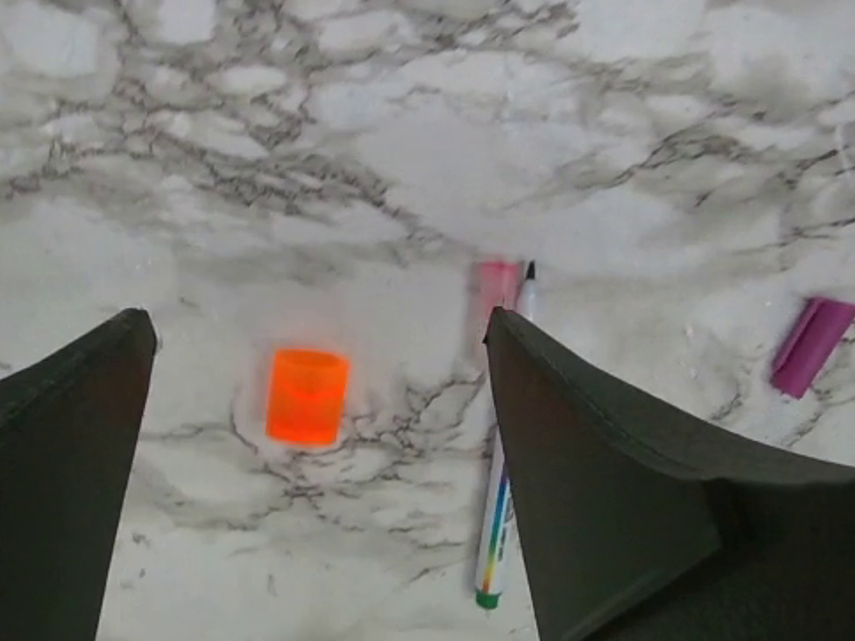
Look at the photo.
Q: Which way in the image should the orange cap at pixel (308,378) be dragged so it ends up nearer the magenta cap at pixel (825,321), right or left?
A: right
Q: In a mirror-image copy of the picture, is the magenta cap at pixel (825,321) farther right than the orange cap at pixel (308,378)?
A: no
